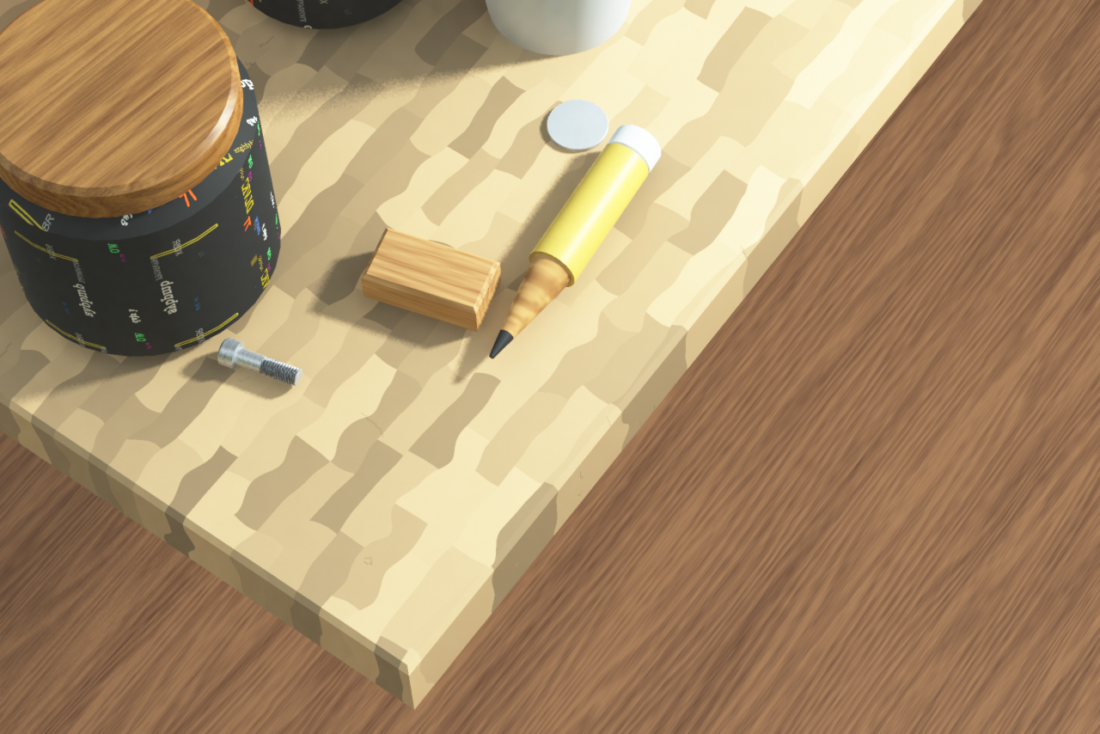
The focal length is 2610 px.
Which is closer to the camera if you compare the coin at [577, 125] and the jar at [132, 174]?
The jar.
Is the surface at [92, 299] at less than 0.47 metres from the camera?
No.
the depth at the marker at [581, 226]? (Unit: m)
0.857 metres.
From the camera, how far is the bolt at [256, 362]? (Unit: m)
0.844 metres.
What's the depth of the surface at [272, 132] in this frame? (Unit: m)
0.900 metres.
